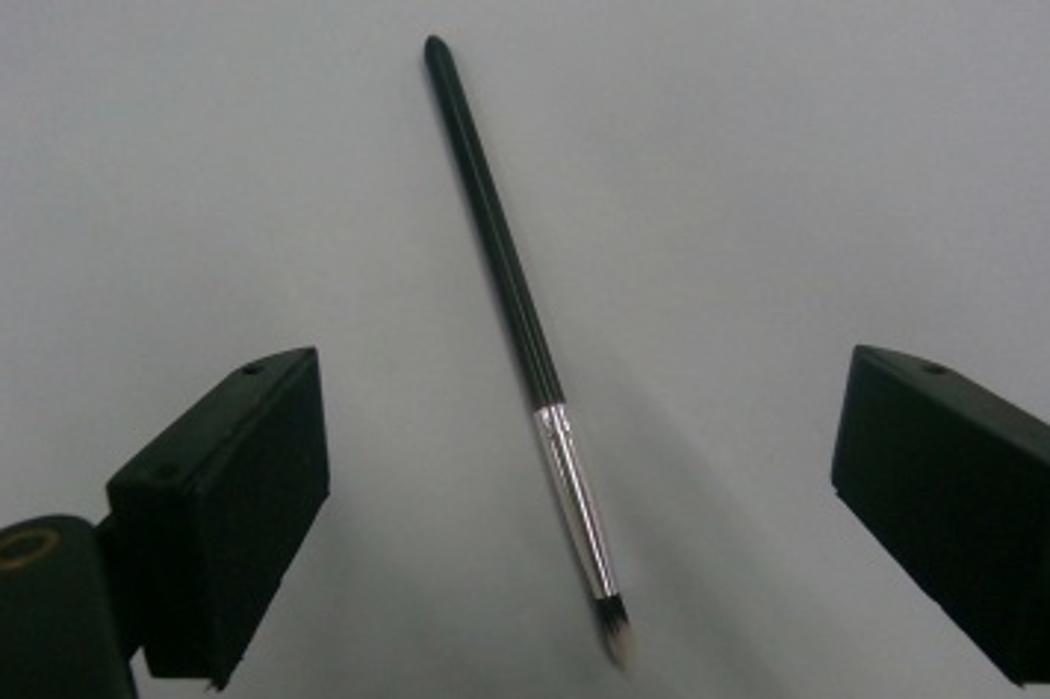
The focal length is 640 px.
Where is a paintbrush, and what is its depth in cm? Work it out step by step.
Pixel: (526, 334)
Endpoints: (438, 40), (621, 656)
Apparent span = √((621 − 438)² + (656 − 40)²) = 643 px
Real span ≈ 15.3 cm
Distance = focal length × real span ÷ apparent span = 640 × 15.3 ÷ 643 = 15.2 cm
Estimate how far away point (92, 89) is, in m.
0.167
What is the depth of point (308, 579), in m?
0.138
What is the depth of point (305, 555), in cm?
13.9
